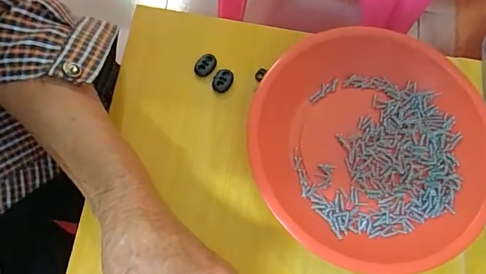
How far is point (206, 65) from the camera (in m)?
0.342
